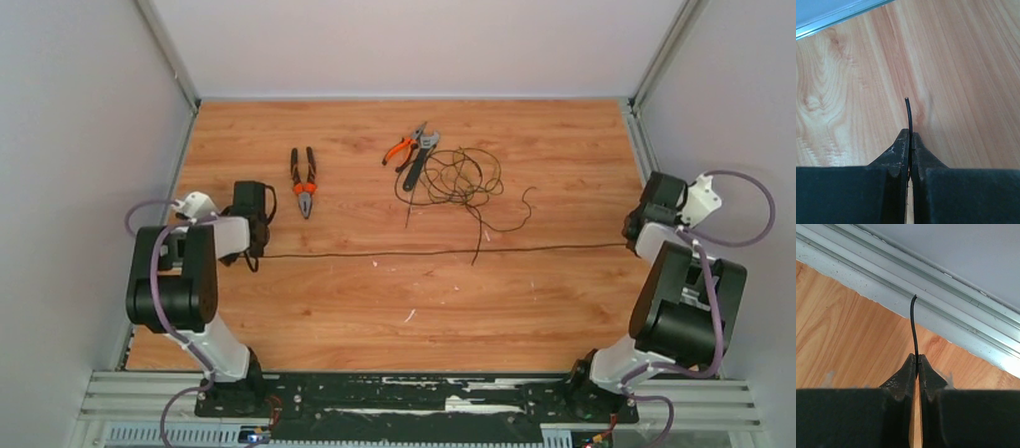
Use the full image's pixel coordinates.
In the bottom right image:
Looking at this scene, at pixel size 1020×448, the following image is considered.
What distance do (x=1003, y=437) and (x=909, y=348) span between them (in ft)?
0.54

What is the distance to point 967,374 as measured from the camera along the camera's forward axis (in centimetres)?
18.4

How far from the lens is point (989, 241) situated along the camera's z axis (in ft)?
0.69

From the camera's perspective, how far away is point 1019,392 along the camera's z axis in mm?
33

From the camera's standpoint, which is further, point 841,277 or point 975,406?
point 841,277

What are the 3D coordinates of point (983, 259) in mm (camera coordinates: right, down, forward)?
(95, -96, 221)

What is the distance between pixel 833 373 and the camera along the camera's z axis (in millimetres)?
197

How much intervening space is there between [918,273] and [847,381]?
0.517 ft

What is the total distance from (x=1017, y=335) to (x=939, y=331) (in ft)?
0.34

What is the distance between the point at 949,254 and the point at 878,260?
0.09 m

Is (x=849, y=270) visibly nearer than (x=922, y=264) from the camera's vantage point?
Yes

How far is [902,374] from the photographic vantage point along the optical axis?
10.0 cm

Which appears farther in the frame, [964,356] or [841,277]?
[841,277]

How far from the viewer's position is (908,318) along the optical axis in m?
0.19

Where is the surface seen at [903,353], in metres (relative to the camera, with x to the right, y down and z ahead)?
(-0.005, 0.018, 0.191)

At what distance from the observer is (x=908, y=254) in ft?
0.81

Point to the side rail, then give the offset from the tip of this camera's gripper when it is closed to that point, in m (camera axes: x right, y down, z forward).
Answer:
(971,324), offset (0.071, -0.032, 0.056)

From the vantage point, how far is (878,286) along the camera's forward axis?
0.707 ft
